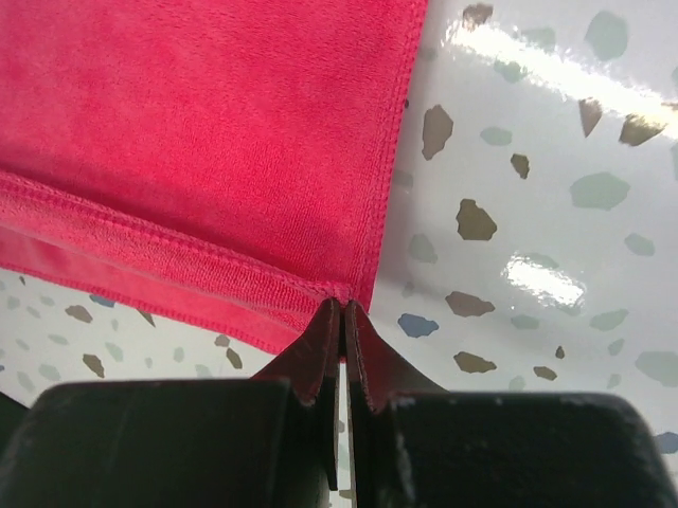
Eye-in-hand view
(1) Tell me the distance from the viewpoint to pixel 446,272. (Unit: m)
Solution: 0.186m
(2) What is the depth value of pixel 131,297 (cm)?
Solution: 22.8cm
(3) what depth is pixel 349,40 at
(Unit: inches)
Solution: 6.4in
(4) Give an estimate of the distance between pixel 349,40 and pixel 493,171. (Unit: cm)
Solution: 7.7cm
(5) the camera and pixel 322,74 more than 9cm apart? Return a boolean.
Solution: True
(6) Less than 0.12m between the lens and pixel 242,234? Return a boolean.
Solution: False
